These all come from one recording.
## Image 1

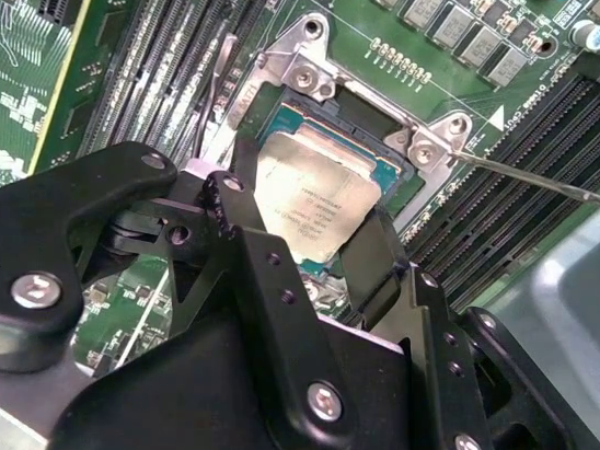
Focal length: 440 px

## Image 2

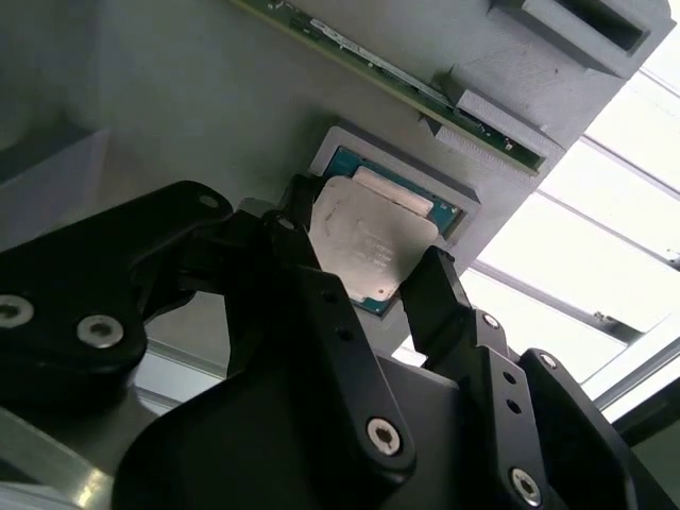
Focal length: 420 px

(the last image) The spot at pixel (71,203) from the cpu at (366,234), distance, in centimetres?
Around 10.4 centimeters

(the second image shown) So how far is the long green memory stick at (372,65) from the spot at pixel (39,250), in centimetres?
Around 8.9 centimeters

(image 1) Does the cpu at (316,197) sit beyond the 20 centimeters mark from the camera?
No

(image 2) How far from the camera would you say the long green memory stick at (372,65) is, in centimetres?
Around 11.3 centimeters

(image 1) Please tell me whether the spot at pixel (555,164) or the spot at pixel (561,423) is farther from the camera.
The spot at pixel (555,164)

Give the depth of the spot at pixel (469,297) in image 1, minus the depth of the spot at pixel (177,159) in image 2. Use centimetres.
3.0 centimeters

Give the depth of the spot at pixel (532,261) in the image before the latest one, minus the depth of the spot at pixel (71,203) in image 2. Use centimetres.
2.3 centimeters

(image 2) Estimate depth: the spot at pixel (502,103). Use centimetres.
Around 13.2 centimeters

